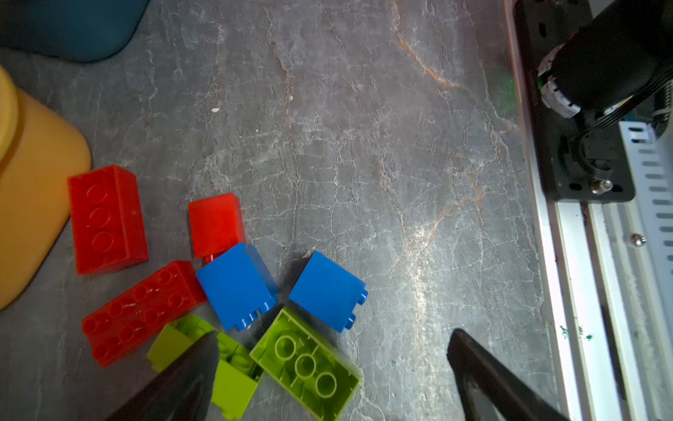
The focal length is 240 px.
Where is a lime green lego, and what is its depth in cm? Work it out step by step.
Position in the image: (309, 367)
Endpoints: (267, 331), (348, 401)
Apparent size = √((348 - 267)² + (401 - 331)²) = 107 px
Real size ≈ 6.4 cm
Depth = focal length · real size / apparent size = 240 · 6.4 / 107 = 14.4 cm
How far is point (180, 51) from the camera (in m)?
0.212
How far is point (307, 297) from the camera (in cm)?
14.6
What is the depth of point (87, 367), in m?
0.159
